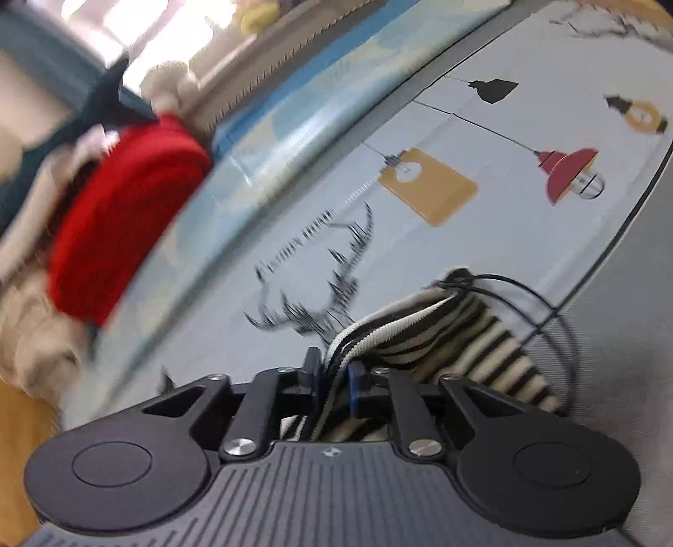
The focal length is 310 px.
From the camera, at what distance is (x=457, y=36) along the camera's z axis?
384 mm

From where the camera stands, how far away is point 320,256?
346 mm

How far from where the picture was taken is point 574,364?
155 mm

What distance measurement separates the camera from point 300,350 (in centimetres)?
30.1

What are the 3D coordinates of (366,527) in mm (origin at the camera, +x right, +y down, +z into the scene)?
(5, 37, 38)

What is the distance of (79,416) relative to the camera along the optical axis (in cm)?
69.3

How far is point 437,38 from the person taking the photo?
0.40m

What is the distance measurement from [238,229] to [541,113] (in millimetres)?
444

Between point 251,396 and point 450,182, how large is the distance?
0.28 meters

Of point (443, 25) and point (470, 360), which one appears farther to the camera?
point (443, 25)

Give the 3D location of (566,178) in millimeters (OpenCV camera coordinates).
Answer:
(203, -92, 204)

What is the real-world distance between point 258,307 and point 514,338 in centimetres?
28.1

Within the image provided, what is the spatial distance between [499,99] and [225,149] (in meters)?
0.63

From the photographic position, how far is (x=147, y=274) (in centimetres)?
66.8

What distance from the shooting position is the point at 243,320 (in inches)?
14.81

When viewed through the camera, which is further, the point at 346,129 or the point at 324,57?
the point at 324,57

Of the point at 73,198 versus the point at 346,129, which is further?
the point at 73,198
